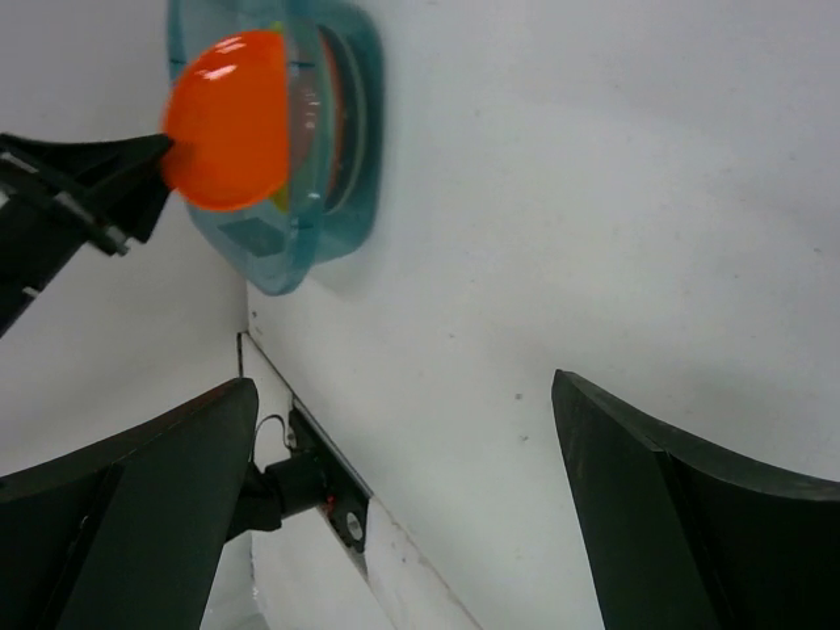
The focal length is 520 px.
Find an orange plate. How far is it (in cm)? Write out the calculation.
Location: (234, 121)
Edges: (226, 37), (226, 210)
Apparent size = 210 - 37 = 173 px
Actual size ~ 13.0 cm
Distance = focal length * actual size / apparent size = 520 * 13.0 / 173 = 39.1 cm
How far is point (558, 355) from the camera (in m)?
0.285
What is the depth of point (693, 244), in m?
0.213
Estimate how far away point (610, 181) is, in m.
0.241
